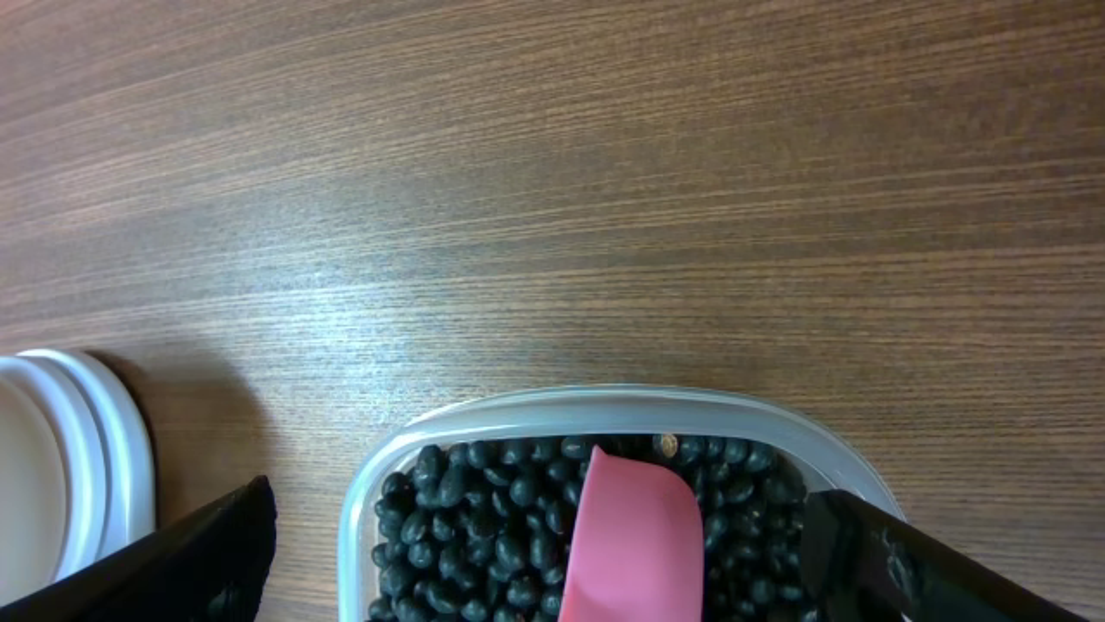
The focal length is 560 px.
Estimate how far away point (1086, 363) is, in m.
0.18
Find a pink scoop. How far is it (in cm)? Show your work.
Location: (634, 562)
Edges: (573, 533), (703, 555)
Span in pixels = √((703 − 573)² + (555 − 533)²) = 132 px
Physical span ≈ 3.6 cm
Depth = focal length × physical span / span in pixels = 560 × 3.6 / 132 = 15.3 cm
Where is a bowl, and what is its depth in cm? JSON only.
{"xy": [618, 408], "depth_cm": 15.4}
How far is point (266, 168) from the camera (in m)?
0.29
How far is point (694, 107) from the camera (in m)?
0.22
